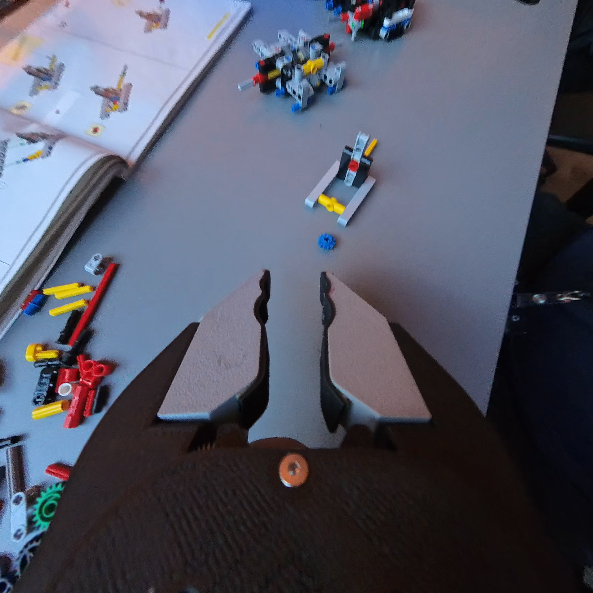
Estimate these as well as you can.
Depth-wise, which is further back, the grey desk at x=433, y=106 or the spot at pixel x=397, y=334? The grey desk at x=433, y=106
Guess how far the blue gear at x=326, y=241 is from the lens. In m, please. 0.200 m
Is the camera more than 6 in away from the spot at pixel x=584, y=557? Yep
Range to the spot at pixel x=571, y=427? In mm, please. 215 mm
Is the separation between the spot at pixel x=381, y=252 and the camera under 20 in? Yep
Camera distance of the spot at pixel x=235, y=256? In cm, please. 19.7 cm
